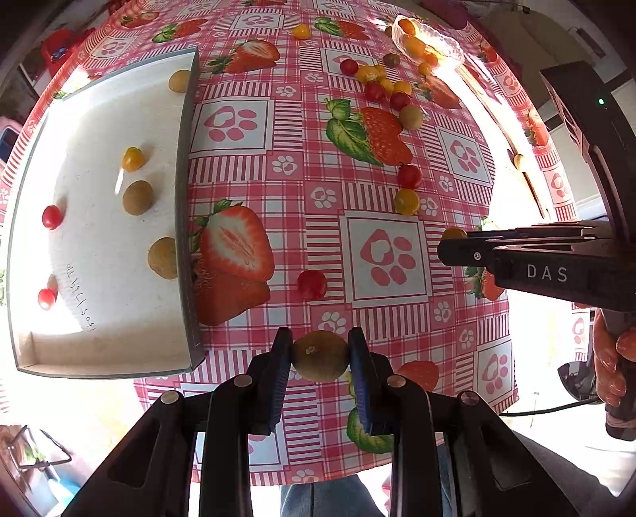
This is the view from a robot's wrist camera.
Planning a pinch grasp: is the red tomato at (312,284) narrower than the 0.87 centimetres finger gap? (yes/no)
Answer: No
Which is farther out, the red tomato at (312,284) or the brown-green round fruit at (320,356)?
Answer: The red tomato
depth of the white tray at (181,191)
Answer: 13.8 centimetres
